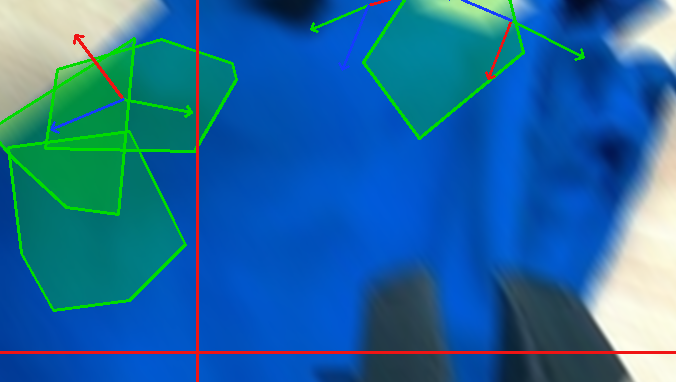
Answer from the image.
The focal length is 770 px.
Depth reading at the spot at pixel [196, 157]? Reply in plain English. Approximately 22.4 cm.
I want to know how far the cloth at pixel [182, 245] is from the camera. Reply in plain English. 19.9 cm or so.
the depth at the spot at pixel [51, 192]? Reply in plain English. Maybe 21.2 cm.
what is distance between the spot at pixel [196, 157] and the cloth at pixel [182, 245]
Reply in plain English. Just about 3.4 cm.
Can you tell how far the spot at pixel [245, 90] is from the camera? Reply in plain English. The camera is 24.4 cm from the spot at pixel [245, 90].
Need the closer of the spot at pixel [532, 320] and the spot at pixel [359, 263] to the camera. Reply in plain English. The spot at pixel [532, 320] is closer.
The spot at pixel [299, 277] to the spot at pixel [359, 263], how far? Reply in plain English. Straight line: 1.5 cm.
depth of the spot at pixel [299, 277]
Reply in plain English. It's 19.2 cm away.
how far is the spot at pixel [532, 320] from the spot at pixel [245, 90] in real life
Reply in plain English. Close to 16.8 cm.
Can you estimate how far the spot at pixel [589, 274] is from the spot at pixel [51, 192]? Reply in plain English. That's roughly 14.3 cm.
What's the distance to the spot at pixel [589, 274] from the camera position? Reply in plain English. The camera is 18.8 cm from the spot at pixel [589, 274].
